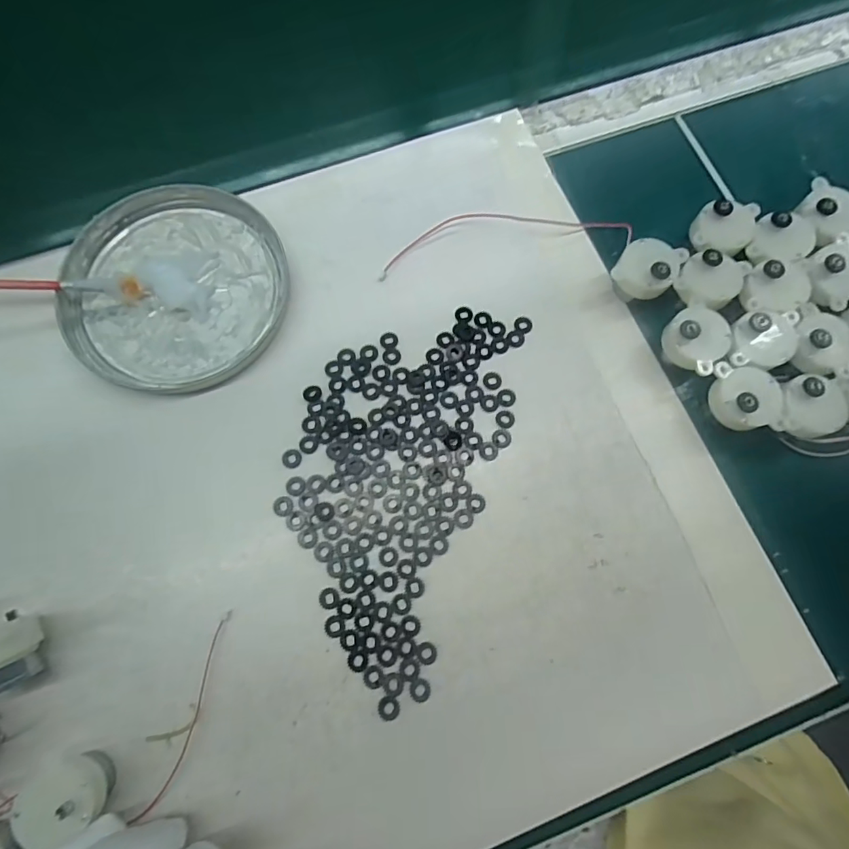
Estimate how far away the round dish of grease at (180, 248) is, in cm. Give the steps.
Opposite edges: (56, 293), (290, 293)
Actual span ≈ 14.0 cm
Apparent span = 290 - 56 = 234 px
Focal length ≈ 490 px
Distance from the camera = focal length * actual span / apparent span = 490 * 14.0 / 234 = 29.3 cm
